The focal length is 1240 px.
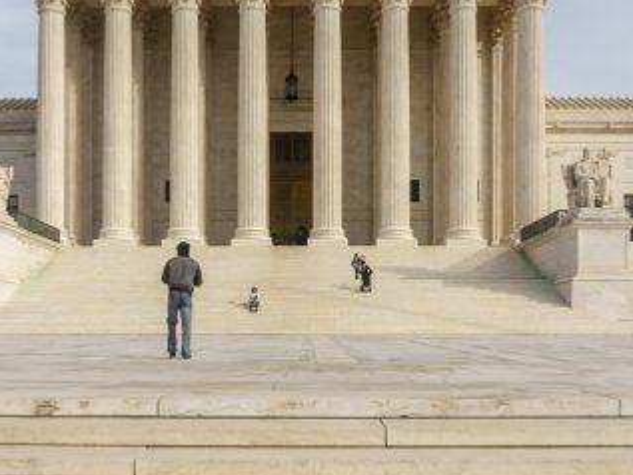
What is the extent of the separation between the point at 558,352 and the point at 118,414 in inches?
577

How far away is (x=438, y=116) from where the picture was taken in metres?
55.4

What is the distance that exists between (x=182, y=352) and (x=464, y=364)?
16.2ft

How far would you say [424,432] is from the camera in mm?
10209

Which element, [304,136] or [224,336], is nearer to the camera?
[224,336]

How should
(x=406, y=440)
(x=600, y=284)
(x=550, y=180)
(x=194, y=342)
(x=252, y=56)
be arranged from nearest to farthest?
(x=406, y=440) < (x=194, y=342) < (x=600, y=284) < (x=252, y=56) < (x=550, y=180)

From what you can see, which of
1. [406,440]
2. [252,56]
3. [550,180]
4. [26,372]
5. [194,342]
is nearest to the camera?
[406,440]

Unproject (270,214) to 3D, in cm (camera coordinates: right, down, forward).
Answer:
(-219, -110, 5869)

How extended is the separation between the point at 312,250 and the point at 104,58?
12.2 meters

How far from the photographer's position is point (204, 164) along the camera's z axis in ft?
180

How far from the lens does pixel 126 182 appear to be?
163 ft

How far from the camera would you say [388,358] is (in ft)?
68.3

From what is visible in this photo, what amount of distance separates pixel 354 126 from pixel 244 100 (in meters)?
9.26

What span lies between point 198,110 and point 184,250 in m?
30.2

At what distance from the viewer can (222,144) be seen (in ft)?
187

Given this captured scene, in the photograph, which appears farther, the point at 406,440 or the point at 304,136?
the point at 304,136

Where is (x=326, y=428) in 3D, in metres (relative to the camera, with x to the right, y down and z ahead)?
(0.08, 1.57, 10.28)

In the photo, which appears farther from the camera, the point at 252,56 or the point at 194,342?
the point at 252,56

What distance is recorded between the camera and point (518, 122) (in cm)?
5012

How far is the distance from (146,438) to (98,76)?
155 ft

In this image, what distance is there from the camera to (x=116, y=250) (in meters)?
47.2

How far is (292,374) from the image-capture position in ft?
52.5

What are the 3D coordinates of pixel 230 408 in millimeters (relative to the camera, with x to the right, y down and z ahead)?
(-756, 1497, 10911)
